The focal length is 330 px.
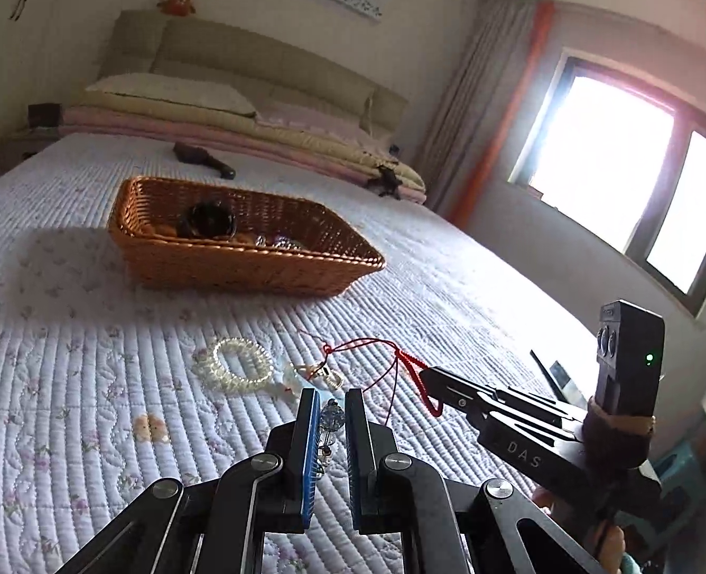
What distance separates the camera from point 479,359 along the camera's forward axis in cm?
40.8

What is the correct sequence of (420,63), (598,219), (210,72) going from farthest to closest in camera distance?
(420,63) → (598,219) → (210,72)

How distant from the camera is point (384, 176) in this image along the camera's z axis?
145.7 cm

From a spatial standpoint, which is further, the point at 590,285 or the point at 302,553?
the point at 590,285

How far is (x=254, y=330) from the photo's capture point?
0.901 ft

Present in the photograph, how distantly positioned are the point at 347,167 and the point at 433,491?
149.1cm

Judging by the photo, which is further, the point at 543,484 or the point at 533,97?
the point at 533,97

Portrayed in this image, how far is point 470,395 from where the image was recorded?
188 mm

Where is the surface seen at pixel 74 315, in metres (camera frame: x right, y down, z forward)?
(-0.218, 0.017, 0.187)

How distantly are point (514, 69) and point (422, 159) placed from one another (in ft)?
3.51

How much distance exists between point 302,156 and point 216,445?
4.239 ft

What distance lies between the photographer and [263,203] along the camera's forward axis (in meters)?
0.43

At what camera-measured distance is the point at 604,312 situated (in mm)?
176

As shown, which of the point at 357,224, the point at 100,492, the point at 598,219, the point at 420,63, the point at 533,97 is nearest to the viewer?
the point at 100,492

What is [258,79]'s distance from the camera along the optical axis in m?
1.47

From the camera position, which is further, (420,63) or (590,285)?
(420,63)

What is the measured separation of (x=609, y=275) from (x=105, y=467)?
6.793 feet

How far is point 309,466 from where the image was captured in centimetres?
7.4

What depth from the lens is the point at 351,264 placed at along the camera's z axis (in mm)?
329

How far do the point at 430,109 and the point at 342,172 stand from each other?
140.0 centimetres

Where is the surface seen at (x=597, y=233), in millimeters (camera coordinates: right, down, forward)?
(1447, -344, 1519)

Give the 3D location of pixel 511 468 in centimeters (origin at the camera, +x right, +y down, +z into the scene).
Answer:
(15.0, 16.3, 24.2)

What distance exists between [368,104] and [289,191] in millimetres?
1473
